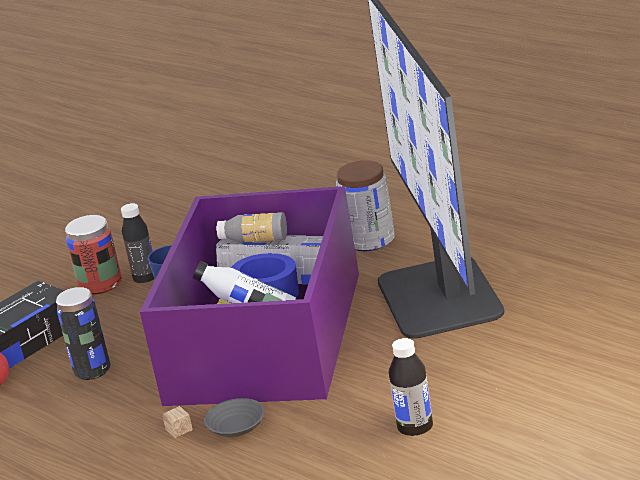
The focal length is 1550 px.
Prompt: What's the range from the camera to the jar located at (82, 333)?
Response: About 8 feet.

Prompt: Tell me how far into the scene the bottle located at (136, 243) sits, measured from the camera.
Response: About 9 feet.

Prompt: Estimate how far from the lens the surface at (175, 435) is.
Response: About 8 feet.

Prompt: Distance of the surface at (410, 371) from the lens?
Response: About 7 feet.

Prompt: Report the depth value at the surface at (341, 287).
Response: About 8 feet.

